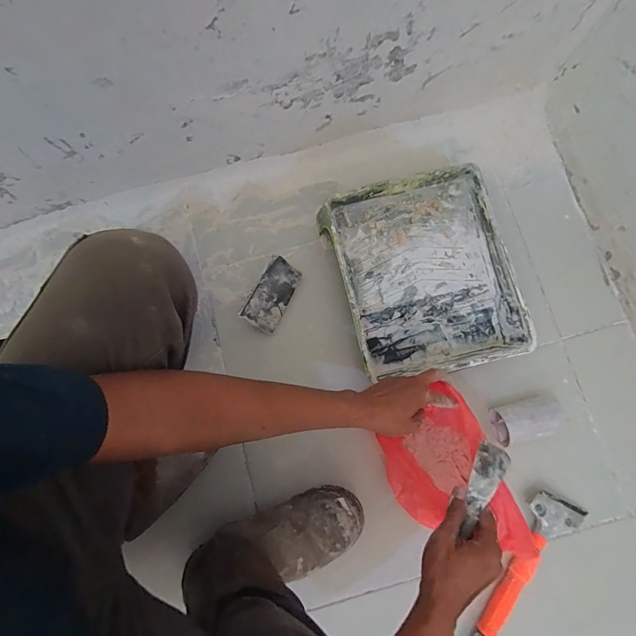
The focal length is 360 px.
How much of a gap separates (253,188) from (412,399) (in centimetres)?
49.6

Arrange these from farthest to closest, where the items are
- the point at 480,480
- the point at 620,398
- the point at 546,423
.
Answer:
the point at 620,398
the point at 546,423
the point at 480,480

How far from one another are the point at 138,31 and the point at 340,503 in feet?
2.23

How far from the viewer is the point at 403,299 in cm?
65.6

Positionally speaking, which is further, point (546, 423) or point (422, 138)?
point (422, 138)

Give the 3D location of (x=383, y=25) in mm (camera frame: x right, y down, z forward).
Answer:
(91, -410, 513)

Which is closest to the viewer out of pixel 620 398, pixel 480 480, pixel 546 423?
pixel 480 480

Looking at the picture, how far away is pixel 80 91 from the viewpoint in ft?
1.57

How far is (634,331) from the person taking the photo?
2.202 feet

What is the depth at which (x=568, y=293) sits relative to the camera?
689 mm

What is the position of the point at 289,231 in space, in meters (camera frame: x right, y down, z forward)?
(-0.056, -0.166, 0.702)

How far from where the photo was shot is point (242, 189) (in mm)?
709

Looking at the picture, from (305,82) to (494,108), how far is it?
1.283 feet

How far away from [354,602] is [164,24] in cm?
85.4

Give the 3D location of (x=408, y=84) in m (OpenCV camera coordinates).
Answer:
(0.154, -0.402, 0.630)

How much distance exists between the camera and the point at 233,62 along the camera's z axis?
49.8cm

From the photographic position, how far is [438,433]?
62.2 cm

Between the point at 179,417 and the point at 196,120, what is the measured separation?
48.6 cm

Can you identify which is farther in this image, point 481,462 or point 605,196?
point 605,196

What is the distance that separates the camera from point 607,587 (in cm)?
64.0

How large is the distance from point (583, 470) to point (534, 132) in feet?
2.07

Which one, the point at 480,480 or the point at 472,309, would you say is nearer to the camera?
the point at 480,480

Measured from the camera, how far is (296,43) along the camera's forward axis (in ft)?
1.64
